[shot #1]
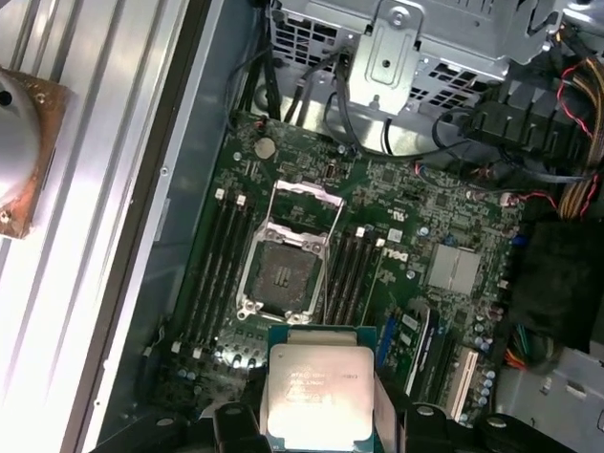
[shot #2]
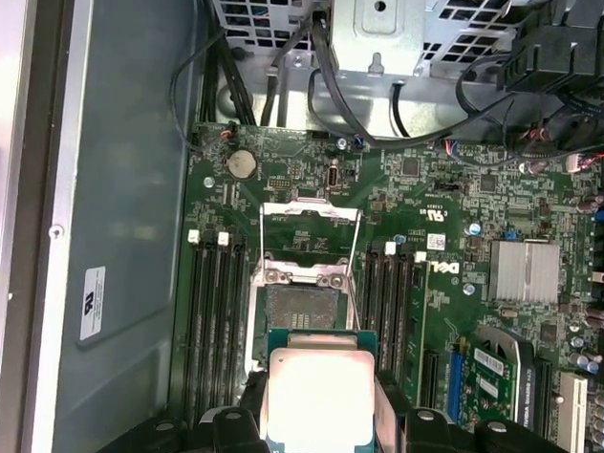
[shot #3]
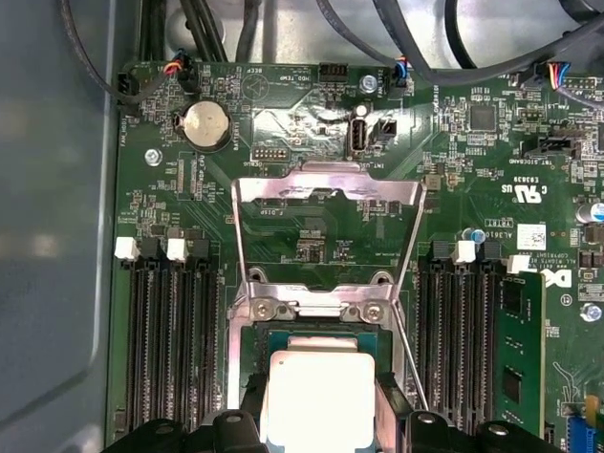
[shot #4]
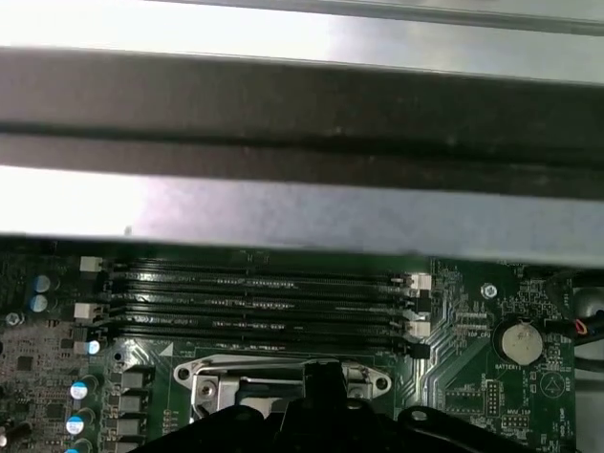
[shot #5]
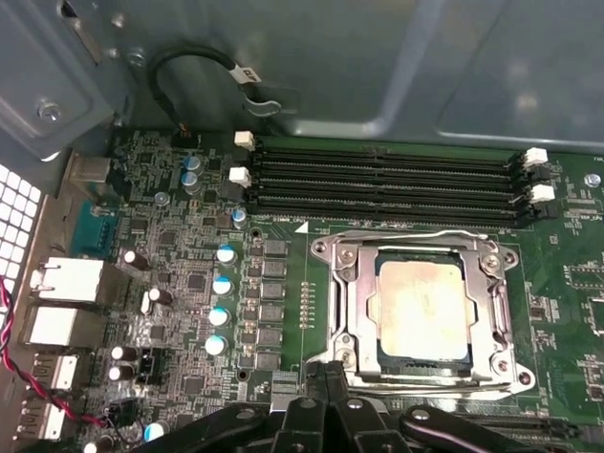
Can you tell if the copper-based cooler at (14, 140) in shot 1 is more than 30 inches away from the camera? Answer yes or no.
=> no
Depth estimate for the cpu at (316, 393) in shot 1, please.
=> about 5.9 inches
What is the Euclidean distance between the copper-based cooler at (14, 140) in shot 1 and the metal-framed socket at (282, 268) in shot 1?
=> about 10.6 inches
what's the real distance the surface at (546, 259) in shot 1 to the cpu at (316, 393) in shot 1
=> about 10.7 inches
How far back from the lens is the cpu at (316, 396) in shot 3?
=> about 5.8 inches
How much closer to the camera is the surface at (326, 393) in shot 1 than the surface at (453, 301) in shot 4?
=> 1.4 inches
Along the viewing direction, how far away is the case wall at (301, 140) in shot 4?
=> about 1.5 inches
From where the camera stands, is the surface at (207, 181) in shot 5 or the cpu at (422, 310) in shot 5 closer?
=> the cpu at (422, 310) in shot 5
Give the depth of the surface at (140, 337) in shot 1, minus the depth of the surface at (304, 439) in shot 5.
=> 8.0 inches
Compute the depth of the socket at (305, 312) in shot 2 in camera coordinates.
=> about 10.5 inches
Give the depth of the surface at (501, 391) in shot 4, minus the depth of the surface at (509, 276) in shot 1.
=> -7.5 inches
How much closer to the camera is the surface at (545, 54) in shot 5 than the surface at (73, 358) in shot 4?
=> 1.1 inches
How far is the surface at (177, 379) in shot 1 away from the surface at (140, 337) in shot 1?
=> about 3.8 inches
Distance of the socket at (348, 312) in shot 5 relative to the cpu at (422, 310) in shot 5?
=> about 1.3 inches
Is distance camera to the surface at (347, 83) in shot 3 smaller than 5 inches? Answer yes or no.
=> no
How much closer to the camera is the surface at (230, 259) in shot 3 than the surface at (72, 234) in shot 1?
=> 8.4 inches
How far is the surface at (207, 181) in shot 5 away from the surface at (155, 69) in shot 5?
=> about 2.4 inches
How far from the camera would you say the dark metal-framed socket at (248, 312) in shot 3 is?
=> about 6.4 inches
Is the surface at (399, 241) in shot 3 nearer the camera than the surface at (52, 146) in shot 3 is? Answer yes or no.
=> no
